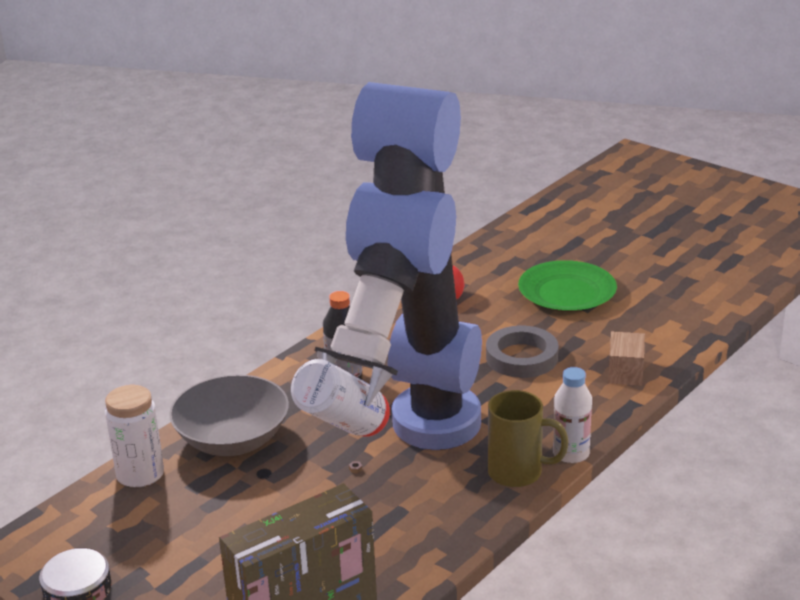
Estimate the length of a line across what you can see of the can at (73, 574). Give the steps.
Actual span: about 8.6 cm
Endpoints: (40, 574), (109, 574)
Span in the image = 109 - 40 = 69 px
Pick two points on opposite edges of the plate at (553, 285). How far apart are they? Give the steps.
Actual span: about 16.3 cm
Endpoints: (518, 285), (616, 285)
Span in the image = 616 - 518 = 98 px
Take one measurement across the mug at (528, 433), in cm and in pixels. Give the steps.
Actual span: about 12.5 cm
Endpoints: (528, 392), (528, 484)
Span in the image = 484 - 392 = 92 px
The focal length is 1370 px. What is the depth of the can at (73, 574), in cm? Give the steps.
Distance from the camera = focal length * actual span / span in the image = 1370 * 8.6 / 69 = 170.8 cm
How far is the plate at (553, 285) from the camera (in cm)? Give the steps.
Distance from the camera = focal length * actual span / span in the image = 1370 * 16.3 / 98 = 227.9 cm
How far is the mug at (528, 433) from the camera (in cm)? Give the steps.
Distance from the camera = focal length * actual span / span in the image = 1370 * 12.5 / 92 = 186.1 cm
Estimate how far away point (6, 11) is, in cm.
554.0
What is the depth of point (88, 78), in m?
5.45
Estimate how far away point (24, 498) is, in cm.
319.8
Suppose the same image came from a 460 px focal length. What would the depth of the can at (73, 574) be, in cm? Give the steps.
Distance from the camera = focal length * actual span / span in the image = 460 * 8.6 / 69 = 57.3 cm
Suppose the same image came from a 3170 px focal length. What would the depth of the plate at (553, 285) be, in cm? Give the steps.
Distance from the camera = focal length * actual span / span in the image = 3170 * 16.3 / 98 = 527.3 cm
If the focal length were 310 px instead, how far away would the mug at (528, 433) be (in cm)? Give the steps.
Distance from the camera = focal length * actual span / span in the image = 310 * 12.5 / 92 = 42.1 cm
